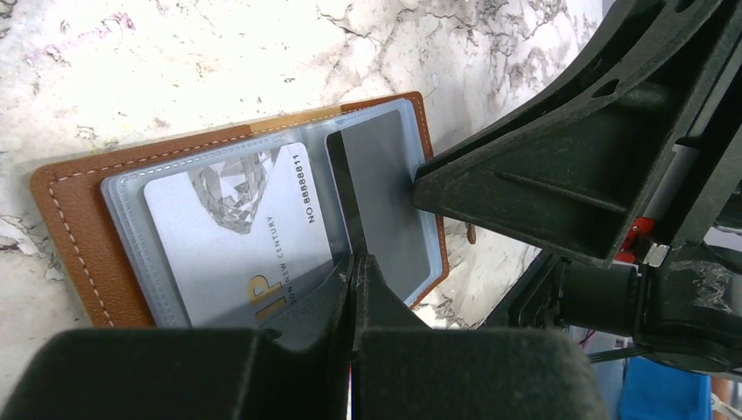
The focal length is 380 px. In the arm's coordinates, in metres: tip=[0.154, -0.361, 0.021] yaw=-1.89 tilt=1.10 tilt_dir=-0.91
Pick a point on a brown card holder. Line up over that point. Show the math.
Brown card holder: at (66, 183)
Where the gripper would land: (334, 258)
Gap right in the image ≈ -0.087 m
Gap up in the image ≈ 0.028 m
Image right, in the arm's axes = (cos(yaw), sin(yaw)) = (cos(-1.89), sin(-1.89)) = (-0.314, -0.949)
Image up, in the arm's axes = (-sin(yaw), cos(yaw)) = (0.949, -0.314)
Move = gap right · image right + gap up · image up = -0.087 · (-0.314, -0.949) + 0.028 · (0.949, -0.314) = (0.054, 0.074) m
Goal = tip + move = (0.154, -0.361) + (0.054, 0.074) = (0.208, -0.287) m
Distance to move = √(0.054² + 0.074²) = 0.092 m
Lined up to begin with (within 0.02 m)? 0.092 ≥ 0.02, so no
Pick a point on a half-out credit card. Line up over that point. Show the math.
Half-out credit card: at (235, 212)
Where the gripper would land: (334, 258)
Gap right in the image ≈ -0.048 m
Gap up in the image ≈ 0.020 m
Image right, in the arm's axes = (cos(yaw), sin(yaw)) = (cos(-1.89), sin(-1.89)) = (-0.314, -0.949)
Image up, in the arm's axes = (-sin(yaw), cos(yaw)) = (0.949, -0.314)
Move = gap right · image right + gap up · image up = -0.048 · (-0.314, -0.949) + 0.020 · (0.949, -0.314) = (0.034, 0.039) m
Goal = tip + move = (0.154, -0.361) + (0.034, 0.039) = (0.188, -0.322) m
Distance to move = √(0.034² + 0.039²) = 0.052 m
Lined up to begin with (within 0.02 m)? 0.052 ≥ 0.02, so no
